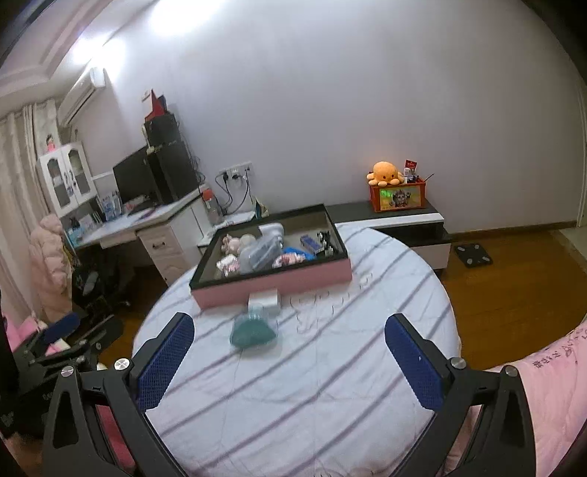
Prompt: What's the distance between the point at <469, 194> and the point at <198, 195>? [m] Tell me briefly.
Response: Roughly 1.93 metres.

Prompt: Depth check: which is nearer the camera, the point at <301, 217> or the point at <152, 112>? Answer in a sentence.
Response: The point at <301, 217> is closer to the camera.

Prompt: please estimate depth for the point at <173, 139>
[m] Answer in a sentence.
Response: Its depth is about 1.25 metres.

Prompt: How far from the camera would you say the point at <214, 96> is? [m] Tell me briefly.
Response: 1.24 metres or so.

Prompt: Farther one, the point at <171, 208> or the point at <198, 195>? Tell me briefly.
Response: the point at <198, 195>

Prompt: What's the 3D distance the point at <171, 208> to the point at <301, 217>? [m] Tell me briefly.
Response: ~0.95 metres

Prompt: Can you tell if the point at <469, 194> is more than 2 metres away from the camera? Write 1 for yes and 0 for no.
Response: 0

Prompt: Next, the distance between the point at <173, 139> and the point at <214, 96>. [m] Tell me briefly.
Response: Around 0.39 metres, point to point.

